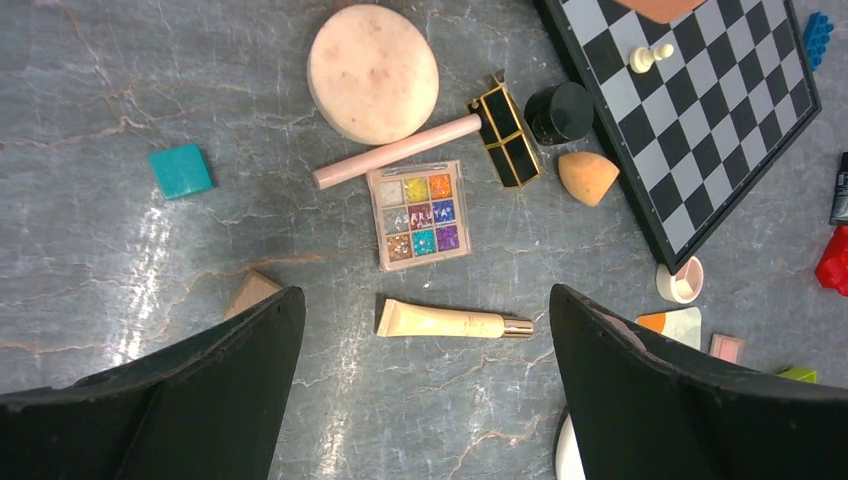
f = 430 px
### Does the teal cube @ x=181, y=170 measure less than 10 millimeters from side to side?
nope

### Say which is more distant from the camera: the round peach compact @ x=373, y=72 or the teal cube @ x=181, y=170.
The round peach compact, it's more distant.

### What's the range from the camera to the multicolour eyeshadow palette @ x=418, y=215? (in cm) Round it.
Somewhere near 31 centimeters.

